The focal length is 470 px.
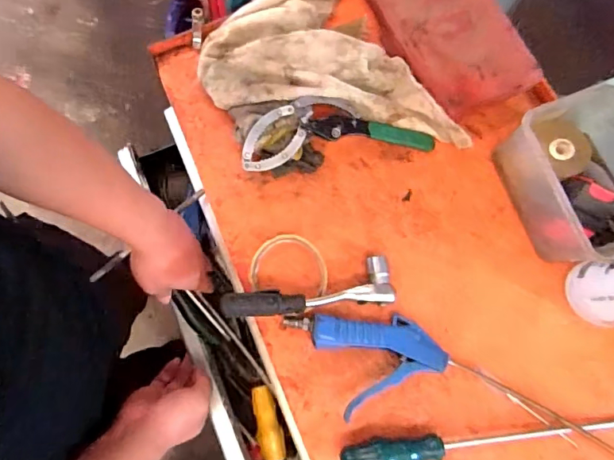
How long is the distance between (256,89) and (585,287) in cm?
40.7

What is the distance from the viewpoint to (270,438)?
27.20 inches

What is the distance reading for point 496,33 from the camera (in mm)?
557

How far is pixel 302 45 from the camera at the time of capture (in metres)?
0.525

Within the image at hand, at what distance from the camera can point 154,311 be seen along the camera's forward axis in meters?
1.530

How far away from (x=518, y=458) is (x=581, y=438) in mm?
68

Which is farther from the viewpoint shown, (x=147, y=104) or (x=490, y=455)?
(x=147, y=104)

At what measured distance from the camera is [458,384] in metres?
0.532

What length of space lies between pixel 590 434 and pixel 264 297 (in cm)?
35.7

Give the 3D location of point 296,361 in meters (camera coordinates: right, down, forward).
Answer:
(-0.013, 0.142, 0.528)

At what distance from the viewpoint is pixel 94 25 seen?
176.0cm

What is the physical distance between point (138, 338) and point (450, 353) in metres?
1.184

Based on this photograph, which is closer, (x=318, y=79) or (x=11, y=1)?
(x=318, y=79)

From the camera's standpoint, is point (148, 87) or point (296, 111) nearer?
point (296, 111)

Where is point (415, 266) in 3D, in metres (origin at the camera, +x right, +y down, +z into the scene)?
(0.122, 0.040, 0.552)

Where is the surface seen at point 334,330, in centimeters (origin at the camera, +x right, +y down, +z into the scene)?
(2.8, 10.6, 51.5)

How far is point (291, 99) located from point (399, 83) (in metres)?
0.146

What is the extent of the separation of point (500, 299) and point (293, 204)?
0.838ft

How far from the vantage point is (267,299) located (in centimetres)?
50.0

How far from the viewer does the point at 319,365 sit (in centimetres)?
53.1

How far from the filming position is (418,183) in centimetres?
57.6
